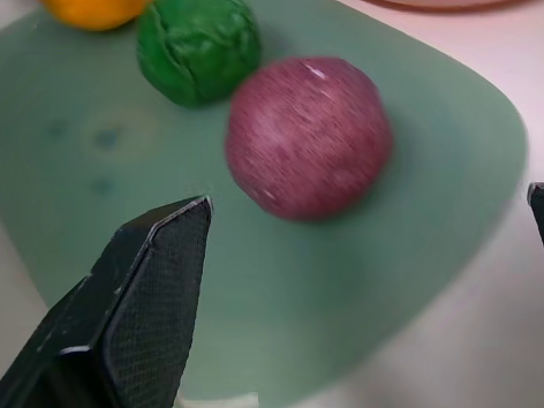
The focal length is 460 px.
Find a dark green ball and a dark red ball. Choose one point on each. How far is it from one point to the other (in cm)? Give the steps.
Dark green ball: pixel (197, 31), depth ≈ 20.2 cm
Dark red ball: pixel (310, 140), depth ≈ 14.9 cm
Gap across the image ≈ 7.4 cm
Depth gap = 20.2 - 14.9 = 5.3 cm
Distance = √(gap across the image² + depth gap²) = √(7.4² + 5.3²) = 9.1 cm
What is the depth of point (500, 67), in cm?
24.1
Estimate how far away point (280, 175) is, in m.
0.15
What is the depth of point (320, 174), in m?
0.15
